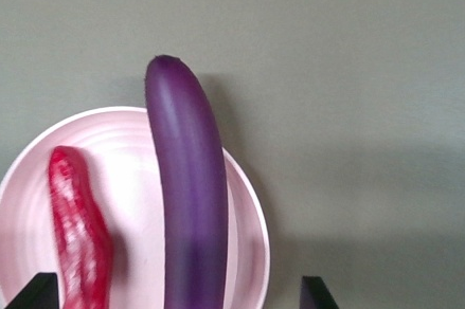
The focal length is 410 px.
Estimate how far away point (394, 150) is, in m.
0.274
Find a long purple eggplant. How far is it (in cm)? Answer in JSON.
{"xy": [186, 139], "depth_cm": 22.0}
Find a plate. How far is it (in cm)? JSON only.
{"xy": [113, 137], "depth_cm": 28.8}
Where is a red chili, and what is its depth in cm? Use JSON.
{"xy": [81, 232], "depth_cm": 26.6}
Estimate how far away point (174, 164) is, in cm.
22.3
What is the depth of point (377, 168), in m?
0.275
